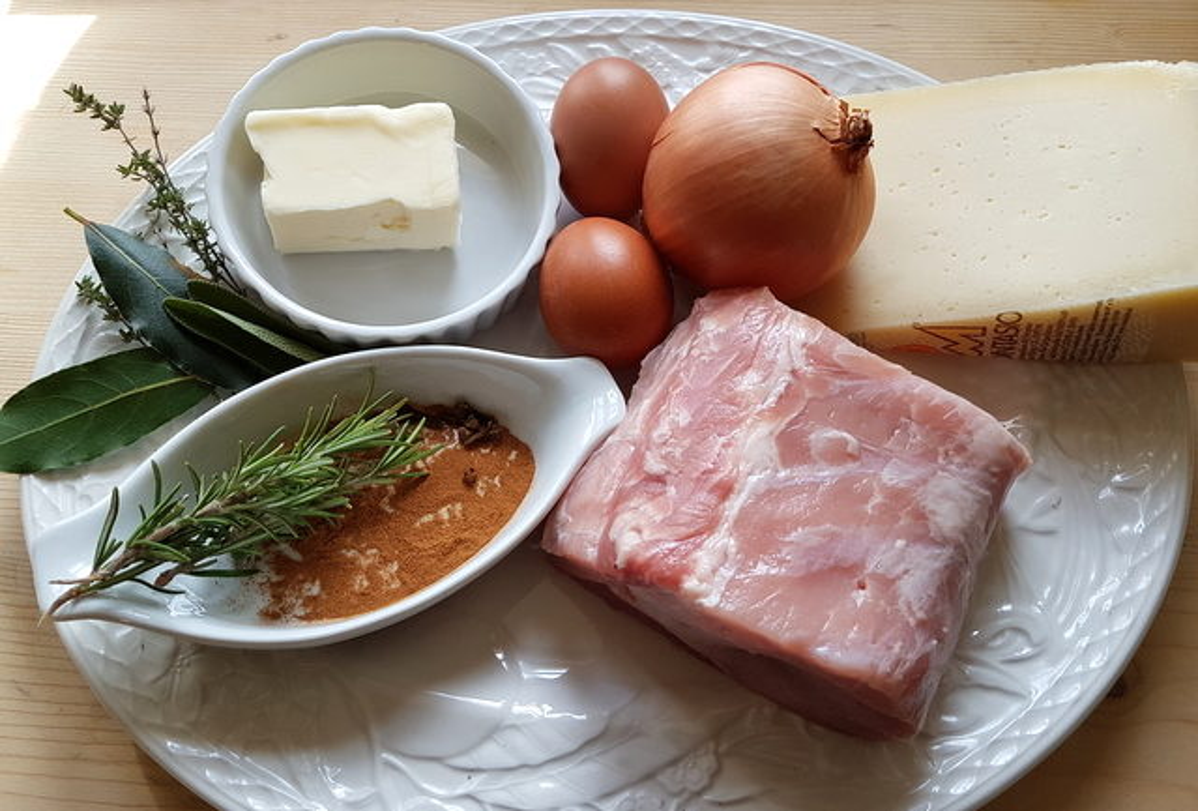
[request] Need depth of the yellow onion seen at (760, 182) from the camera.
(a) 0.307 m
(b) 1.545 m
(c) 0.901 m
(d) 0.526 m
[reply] d
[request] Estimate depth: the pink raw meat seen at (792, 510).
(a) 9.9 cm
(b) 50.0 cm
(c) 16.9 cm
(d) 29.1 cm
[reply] b
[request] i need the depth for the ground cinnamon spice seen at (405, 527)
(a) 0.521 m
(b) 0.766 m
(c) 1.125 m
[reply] a
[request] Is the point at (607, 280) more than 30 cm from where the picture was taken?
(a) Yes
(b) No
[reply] a
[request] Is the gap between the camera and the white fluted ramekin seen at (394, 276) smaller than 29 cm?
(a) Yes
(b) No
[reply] b
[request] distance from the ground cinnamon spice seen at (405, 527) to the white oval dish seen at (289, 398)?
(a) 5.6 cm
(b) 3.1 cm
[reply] a
